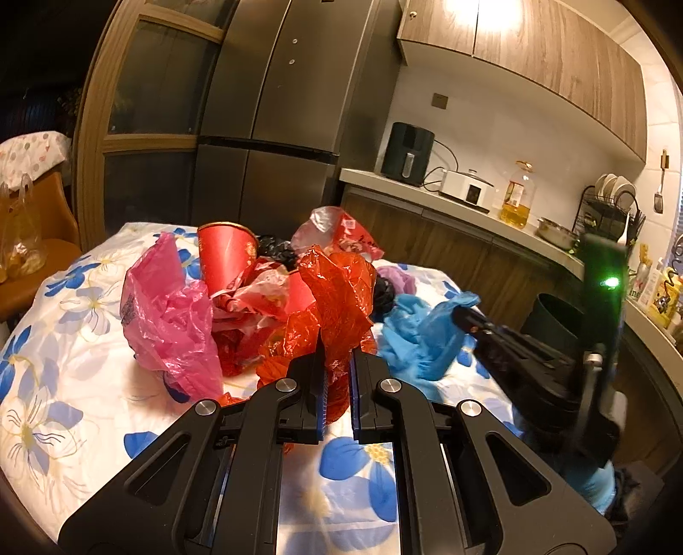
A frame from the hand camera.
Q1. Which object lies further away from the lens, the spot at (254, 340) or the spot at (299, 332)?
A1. the spot at (254, 340)

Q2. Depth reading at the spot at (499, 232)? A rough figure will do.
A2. 825 millimetres

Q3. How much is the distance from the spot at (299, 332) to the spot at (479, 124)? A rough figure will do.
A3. 1559 millimetres

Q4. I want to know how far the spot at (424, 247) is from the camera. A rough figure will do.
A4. 959 millimetres

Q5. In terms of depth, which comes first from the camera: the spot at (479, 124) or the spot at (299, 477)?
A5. the spot at (299, 477)

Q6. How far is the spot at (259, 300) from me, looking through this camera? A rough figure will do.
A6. 191 millimetres

